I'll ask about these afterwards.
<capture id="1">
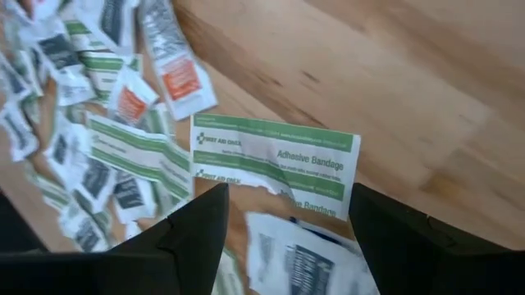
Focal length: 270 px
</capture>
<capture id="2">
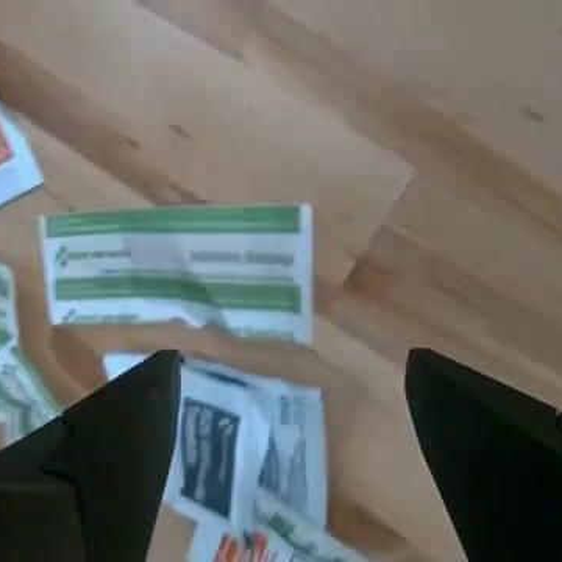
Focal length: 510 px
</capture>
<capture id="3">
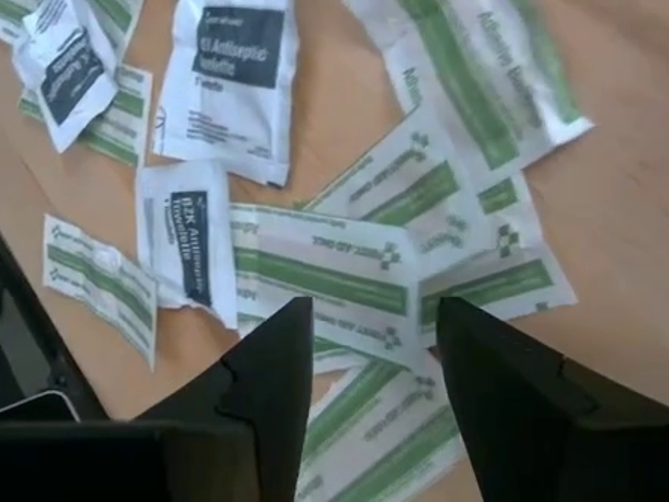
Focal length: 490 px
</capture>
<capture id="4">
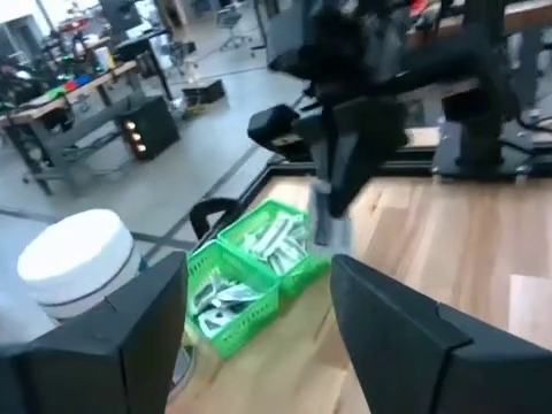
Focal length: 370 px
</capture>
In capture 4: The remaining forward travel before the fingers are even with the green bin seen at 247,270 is 34.6 centimeters.
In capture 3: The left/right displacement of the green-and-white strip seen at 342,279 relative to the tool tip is 0.8 centimeters to the left.
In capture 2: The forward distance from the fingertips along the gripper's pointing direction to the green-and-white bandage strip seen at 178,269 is 3.8 centimeters.
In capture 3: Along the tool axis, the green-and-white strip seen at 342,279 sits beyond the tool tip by 1.9 centimeters.
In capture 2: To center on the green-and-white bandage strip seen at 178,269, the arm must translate left.
